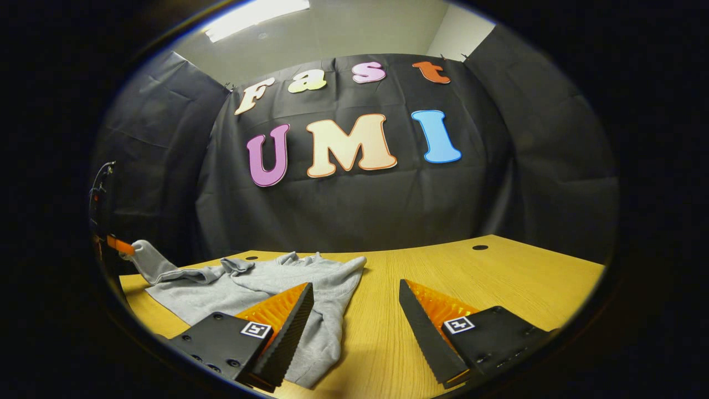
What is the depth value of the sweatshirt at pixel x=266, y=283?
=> 33.3 centimetres.
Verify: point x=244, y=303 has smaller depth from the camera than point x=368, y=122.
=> Yes.
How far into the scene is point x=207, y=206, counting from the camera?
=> 81.5 centimetres.
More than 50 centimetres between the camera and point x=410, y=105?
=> Yes.
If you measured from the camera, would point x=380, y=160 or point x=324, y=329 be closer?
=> Point x=324, y=329.
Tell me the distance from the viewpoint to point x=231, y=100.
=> 86.7 centimetres.
